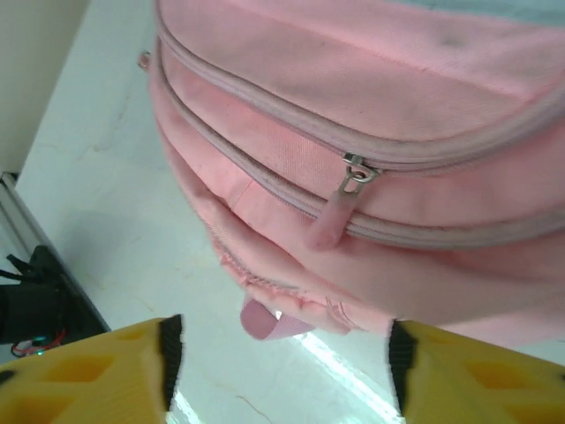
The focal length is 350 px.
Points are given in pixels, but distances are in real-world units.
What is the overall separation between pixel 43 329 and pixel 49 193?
0.196 meters

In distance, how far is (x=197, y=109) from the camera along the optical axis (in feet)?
0.589

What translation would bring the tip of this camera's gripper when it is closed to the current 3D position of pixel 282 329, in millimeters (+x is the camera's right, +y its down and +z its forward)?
(1, 45, 136)

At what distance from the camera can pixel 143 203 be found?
357 millimetres

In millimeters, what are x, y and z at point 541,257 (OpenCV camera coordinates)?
(80, 14, 104)

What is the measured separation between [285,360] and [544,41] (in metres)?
0.225

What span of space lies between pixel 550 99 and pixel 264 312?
0.630 ft

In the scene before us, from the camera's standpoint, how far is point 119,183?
38.7 cm

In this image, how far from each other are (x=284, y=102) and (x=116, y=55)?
1.311 feet

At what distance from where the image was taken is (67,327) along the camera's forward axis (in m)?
0.380

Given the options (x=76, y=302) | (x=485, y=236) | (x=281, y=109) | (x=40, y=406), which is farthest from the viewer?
(x=76, y=302)

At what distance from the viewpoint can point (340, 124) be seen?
119mm

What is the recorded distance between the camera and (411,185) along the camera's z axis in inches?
4.80

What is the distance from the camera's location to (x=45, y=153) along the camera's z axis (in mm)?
505

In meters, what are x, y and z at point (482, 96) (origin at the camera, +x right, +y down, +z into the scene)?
(0.056, -0.032, 0.095)

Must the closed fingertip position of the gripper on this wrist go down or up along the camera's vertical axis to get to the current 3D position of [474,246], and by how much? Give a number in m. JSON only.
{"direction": "up", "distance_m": 0.022}

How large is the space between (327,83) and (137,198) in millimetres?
293

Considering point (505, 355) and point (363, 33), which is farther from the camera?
point (363, 33)

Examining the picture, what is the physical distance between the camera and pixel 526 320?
0.376ft

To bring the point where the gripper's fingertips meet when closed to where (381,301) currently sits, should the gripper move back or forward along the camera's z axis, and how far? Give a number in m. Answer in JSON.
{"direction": "forward", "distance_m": 0.039}

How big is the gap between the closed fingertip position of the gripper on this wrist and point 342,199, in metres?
0.054

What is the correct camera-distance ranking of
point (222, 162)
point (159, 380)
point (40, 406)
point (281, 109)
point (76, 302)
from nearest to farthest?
point (40, 406) → point (159, 380) → point (281, 109) → point (222, 162) → point (76, 302)

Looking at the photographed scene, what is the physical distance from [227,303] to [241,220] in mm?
126

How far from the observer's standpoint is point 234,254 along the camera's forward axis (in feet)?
0.585

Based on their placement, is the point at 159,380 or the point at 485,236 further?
the point at 485,236

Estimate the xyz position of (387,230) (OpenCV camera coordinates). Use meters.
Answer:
(0.040, 0.007, 0.129)

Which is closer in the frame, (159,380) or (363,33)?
(159,380)
